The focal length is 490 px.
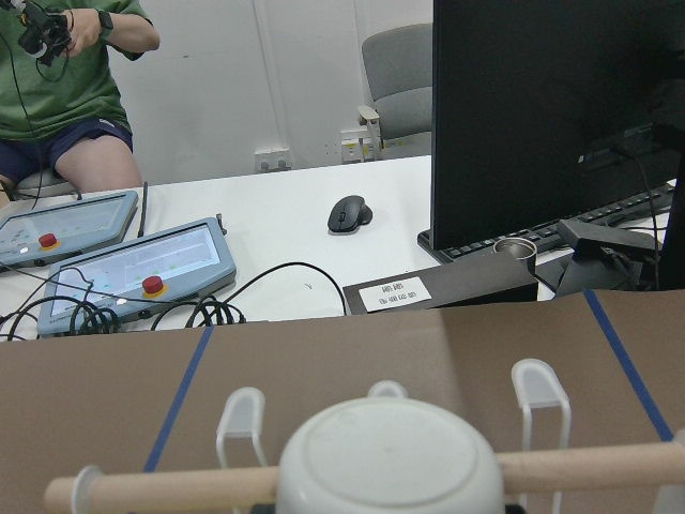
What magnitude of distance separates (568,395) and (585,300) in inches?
5.03

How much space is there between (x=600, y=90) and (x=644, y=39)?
6.1 cm

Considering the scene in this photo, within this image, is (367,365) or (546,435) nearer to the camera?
(546,435)

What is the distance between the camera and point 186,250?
0.852 metres

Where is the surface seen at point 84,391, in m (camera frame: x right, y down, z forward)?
(-0.254, 0.133, 0.484)

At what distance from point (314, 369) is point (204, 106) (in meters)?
2.120

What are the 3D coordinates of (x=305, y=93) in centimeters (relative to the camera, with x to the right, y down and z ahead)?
(-17.6, -74.6, 228.4)

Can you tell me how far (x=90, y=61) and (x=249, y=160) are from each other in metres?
1.050

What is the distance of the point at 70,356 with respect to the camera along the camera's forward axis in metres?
0.533

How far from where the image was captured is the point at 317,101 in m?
2.301

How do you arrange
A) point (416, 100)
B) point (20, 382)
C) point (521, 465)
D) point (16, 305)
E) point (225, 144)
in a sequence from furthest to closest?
point (225, 144)
point (416, 100)
point (16, 305)
point (20, 382)
point (521, 465)

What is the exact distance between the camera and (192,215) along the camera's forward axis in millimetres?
1039

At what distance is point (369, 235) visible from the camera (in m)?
0.875

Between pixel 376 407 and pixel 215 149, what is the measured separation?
2.426 m

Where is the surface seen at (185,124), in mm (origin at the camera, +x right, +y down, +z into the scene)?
(-758, -626, 2373)

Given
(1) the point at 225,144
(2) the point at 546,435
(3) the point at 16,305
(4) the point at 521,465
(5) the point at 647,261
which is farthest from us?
(1) the point at 225,144

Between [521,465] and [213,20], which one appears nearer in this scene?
[521,465]

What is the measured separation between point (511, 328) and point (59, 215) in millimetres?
981

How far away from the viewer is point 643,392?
397 mm

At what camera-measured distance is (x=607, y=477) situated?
0.170 metres

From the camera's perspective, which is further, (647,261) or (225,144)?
(225,144)

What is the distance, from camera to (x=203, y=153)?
2.451 m

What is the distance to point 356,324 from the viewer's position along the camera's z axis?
1.688 feet
